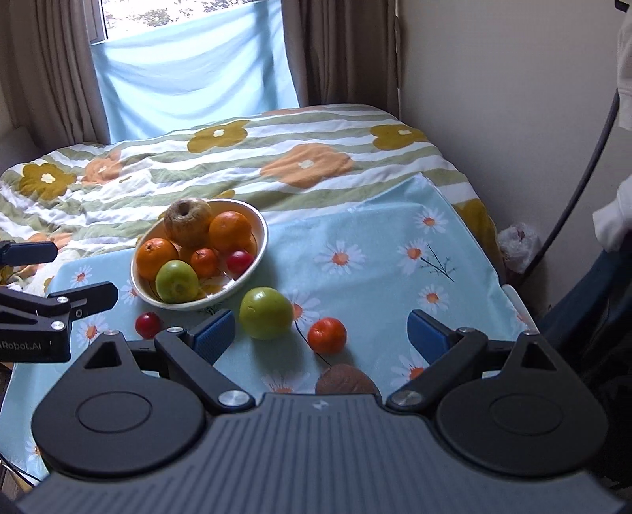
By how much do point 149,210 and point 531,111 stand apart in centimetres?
118.2

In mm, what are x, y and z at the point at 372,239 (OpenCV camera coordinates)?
(73, -6, 402)

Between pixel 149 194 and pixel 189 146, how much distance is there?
309 mm

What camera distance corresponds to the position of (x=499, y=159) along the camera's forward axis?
2.663ft

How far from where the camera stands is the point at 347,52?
4.104 feet

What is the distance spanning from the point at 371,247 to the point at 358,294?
0.266ft

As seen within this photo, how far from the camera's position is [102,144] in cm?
127.3

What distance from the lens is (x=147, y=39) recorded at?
108.0 cm

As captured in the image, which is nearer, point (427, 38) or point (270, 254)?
point (270, 254)

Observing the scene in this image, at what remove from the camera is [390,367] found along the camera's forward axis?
0.270m

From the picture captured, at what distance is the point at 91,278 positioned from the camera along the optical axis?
0.371 m

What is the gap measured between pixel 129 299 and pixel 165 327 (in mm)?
88

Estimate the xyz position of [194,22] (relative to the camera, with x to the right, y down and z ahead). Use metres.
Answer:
(-0.651, -1.153, 1.103)

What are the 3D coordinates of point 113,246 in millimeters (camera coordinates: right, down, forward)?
(-591, 8, 696)

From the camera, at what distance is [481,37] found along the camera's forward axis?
0.677 m

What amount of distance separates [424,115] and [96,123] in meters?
1.760

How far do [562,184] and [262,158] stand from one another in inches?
36.69

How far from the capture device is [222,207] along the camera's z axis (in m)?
0.428

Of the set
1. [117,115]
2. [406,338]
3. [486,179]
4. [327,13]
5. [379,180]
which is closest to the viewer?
[406,338]

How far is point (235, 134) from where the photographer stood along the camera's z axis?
108.9 centimetres

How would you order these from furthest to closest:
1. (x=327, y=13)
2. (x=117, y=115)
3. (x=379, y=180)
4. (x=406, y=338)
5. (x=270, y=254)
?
1. (x=117, y=115)
2. (x=327, y=13)
3. (x=379, y=180)
4. (x=270, y=254)
5. (x=406, y=338)

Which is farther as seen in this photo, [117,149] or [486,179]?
[117,149]
